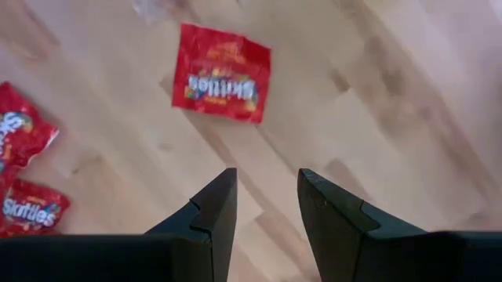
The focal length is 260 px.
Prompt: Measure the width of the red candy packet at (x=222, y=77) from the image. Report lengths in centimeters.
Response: I'd estimate 8.1 cm.

